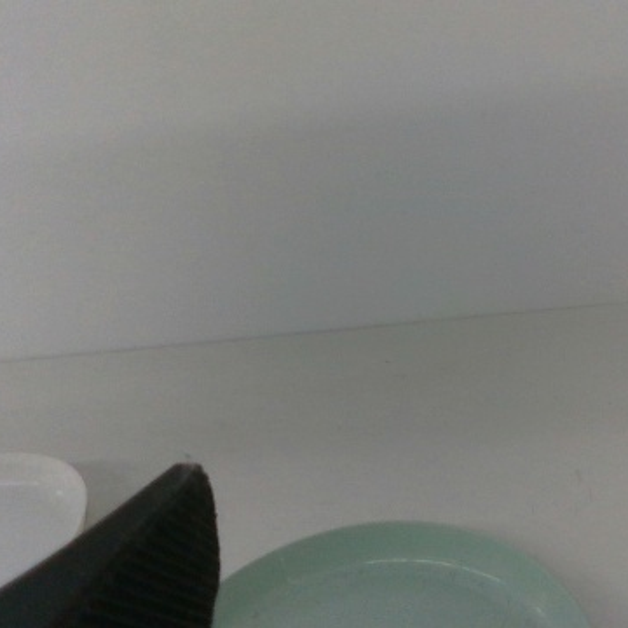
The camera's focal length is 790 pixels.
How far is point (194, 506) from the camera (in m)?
0.107
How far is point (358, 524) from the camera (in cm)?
42.8
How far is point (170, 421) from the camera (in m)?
0.561
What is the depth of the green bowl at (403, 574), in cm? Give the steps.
Actual span ~ 14.8 cm
Edges: (232, 574), (548, 574)
Span in the image = 548 - 232 = 316 px
Distance from the camera = focal length * actual span / span in the image = 790 * 14.8 / 316 = 37.0 cm
